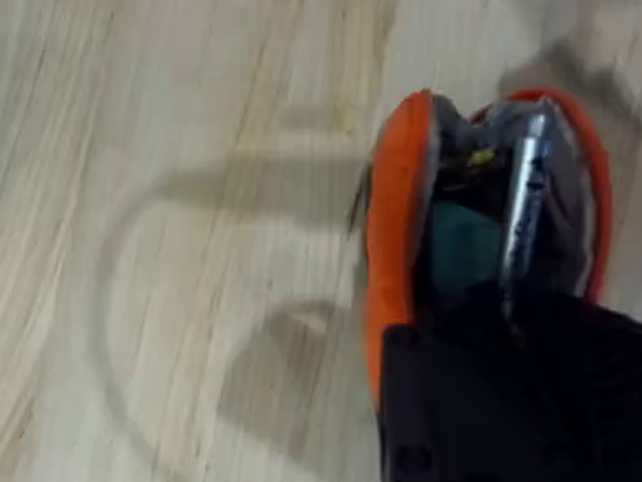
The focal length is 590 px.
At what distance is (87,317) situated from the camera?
30.8 cm

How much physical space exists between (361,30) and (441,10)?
4.2 cm

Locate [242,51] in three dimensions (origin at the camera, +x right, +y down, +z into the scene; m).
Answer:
(-0.039, -0.096, 0.308)

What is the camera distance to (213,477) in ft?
0.986

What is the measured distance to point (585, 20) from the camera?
29.7cm

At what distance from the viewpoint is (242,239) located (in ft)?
0.998

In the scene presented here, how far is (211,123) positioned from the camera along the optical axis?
308 mm

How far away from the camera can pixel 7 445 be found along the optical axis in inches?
12.15

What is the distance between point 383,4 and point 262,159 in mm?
100

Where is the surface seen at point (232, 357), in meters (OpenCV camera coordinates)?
(-0.044, 0.058, 0.302)

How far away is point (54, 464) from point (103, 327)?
0.072m

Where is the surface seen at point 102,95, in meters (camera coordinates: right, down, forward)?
(-0.109, -0.073, 0.312)

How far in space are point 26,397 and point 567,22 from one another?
333 mm

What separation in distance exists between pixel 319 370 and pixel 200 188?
10.9 cm

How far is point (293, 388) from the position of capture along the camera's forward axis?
299mm

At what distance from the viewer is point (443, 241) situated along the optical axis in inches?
10.12

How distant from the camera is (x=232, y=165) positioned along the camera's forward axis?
1.004ft

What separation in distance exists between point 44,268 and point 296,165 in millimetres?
136
